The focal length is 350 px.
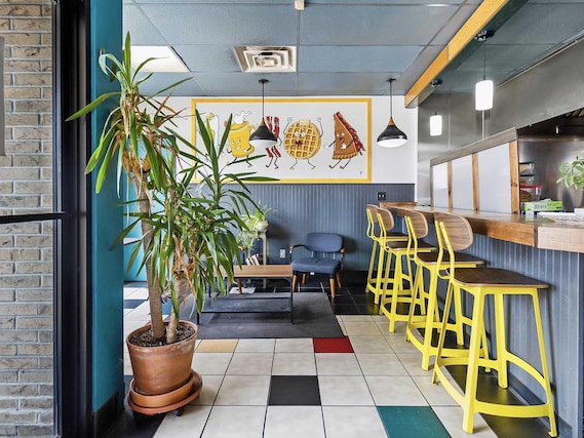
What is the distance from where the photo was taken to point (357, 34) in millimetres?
3367

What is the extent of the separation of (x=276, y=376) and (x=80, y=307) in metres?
1.34

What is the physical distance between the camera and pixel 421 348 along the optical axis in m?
2.63

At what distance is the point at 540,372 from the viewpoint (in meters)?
1.99

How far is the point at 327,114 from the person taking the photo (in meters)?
5.32

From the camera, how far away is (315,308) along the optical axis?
400 centimetres

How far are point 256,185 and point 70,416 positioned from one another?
156 inches

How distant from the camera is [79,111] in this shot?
5.51 ft

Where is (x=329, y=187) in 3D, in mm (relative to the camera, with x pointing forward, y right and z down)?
(5382, 579, -484)

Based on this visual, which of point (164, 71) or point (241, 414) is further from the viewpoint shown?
point (164, 71)

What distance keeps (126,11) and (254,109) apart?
2.50 m

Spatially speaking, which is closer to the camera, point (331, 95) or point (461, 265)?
point (461, 265)

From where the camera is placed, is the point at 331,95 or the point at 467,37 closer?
the point at 467,37

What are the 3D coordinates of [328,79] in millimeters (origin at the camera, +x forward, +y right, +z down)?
(4575, 479, -1805)

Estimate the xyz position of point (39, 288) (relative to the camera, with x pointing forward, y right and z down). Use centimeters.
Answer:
(171, -120, 33)

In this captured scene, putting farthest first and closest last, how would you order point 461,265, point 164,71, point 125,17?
1. point 164,71
2. point 125,17
3. point 461,265

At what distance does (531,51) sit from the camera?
146 inches

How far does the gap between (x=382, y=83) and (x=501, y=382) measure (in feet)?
12.5

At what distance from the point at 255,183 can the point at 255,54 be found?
6.35 ft

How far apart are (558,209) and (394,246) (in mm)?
1396

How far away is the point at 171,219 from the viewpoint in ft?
6.10

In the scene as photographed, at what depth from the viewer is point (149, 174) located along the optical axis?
192 cm

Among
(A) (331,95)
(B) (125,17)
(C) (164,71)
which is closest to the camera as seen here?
(B) (125,17)
